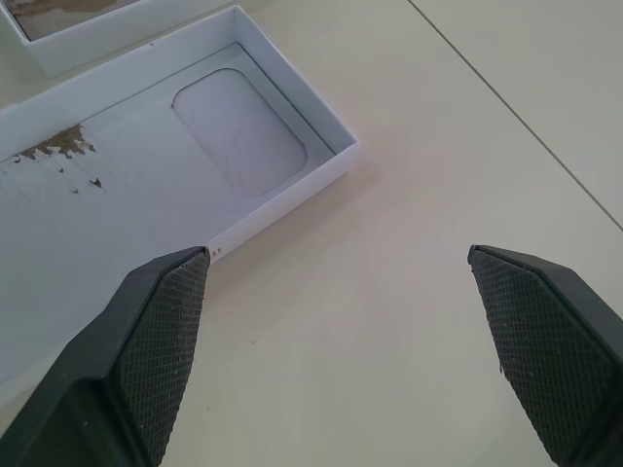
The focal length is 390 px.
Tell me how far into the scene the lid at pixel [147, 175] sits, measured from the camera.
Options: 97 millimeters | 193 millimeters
193 millimeters
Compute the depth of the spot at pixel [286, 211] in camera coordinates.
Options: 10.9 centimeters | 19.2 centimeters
19.2 centimeters
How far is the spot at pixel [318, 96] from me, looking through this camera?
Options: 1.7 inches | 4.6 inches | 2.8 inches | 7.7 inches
7.7 inches
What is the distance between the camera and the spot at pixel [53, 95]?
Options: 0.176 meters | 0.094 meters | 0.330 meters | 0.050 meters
0.176 meters
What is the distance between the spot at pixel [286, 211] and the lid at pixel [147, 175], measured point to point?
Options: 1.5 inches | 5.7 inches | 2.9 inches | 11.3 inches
2.9 inches
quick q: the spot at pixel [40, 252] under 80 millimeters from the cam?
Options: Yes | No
No
